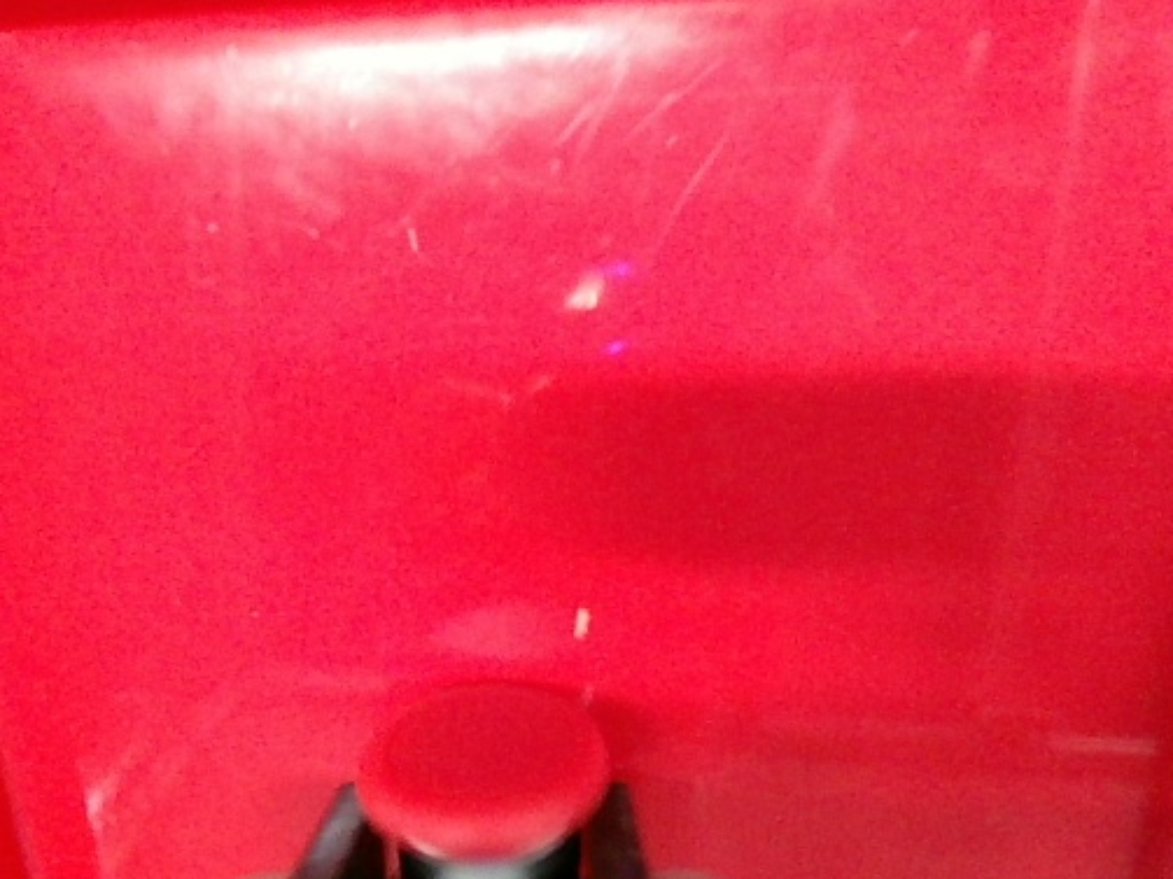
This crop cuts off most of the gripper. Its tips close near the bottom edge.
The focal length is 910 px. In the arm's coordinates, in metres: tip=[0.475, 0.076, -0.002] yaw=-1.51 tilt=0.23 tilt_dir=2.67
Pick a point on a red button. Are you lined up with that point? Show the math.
Red button: at (483, 768)
Where the gripper would land: (486, 873)
Error right in the picture: about 0.005 m
Error up in the picture: about 0.035 m
Picture right, in the arm's axes = (cos(yaw), sin(yaw)) = (cos(-1.51), sin(-1.51)) = (0.061, -0.998)
Picture up, in the arm's axes = (-sin(yaw), cos(yaw)) = (0.998, 0.061)
Move = error right * picture right + error up * picture up = 0.005 * (0.061, -0.998) + 0.035 * (0.998, 0.061) = (0.035, -0.003) m
Target = tip + move = (0.475, 0.076) + (0.035, -0.003) = (0.510, 0.073) m
Distance to move = sqrt(0.035^2 + (-0.003)^2) = 0.035 m
Lined up (within 0.02 m)? 0.035 >= 0.02, so no
